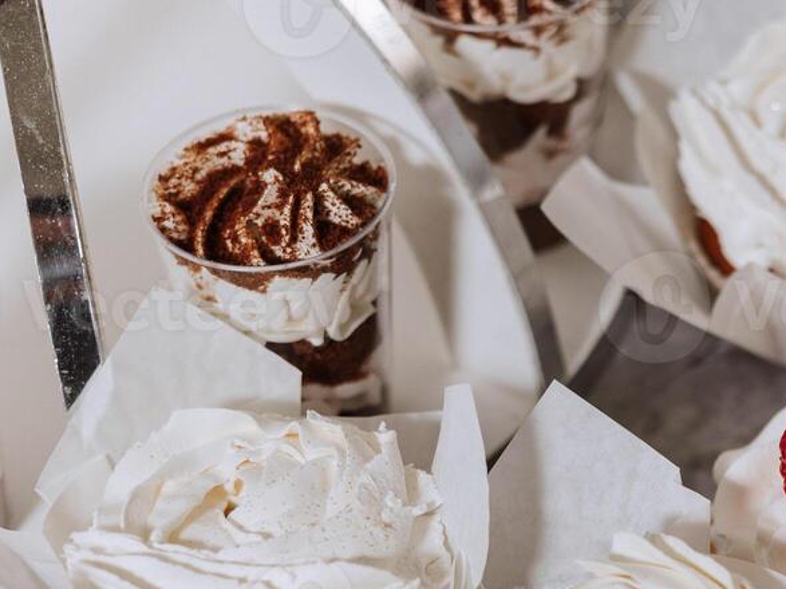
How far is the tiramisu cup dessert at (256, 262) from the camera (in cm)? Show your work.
Endpoints: (308, 109), (308, 408)
True span ≈ 5.7 cm
Apparent span = 408 - 109 = 299 px
Focal length ≈ 3910 px
Distance = focal length * true span / apparent span = 3910 * 5.7 / 299 = 74.5 cm
